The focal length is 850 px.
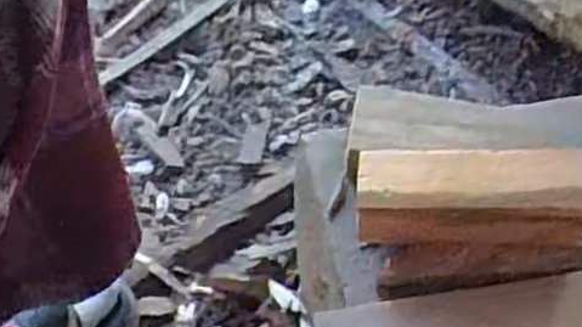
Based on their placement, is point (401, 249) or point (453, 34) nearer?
point (401, 249)

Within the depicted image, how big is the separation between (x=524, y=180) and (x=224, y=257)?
0.872 feet

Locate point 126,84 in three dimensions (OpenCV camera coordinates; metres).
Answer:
(-0.141, -0.068, 0.734)

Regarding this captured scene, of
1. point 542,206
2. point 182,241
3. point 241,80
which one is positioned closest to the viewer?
point 542,206

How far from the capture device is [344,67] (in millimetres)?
735

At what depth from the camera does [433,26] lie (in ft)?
2.510

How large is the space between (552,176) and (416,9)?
0.369 m

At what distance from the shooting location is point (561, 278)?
0.460 meters

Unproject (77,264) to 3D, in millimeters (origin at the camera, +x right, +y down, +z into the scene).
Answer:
(-106, 50, 420)

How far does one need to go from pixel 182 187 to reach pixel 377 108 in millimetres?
232

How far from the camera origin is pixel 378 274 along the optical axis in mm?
486

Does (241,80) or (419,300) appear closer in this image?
(419,300)

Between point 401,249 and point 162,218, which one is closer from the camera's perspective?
point 401,249

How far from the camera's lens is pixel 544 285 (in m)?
0.460

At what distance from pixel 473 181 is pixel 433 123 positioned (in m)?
0.068

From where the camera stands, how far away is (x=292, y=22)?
76.2 centimetres

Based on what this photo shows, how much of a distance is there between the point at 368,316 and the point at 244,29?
375 mm

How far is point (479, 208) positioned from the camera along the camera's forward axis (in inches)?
17.48

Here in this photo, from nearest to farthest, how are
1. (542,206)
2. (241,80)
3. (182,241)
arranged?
(542,206), (182,241), (241,80)

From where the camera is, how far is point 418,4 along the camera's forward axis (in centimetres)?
77.4

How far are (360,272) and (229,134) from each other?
24.0 centimetres

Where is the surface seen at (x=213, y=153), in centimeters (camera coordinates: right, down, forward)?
(-6.3, -0.8, 68.9)

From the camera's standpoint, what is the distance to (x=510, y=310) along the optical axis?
0.456m
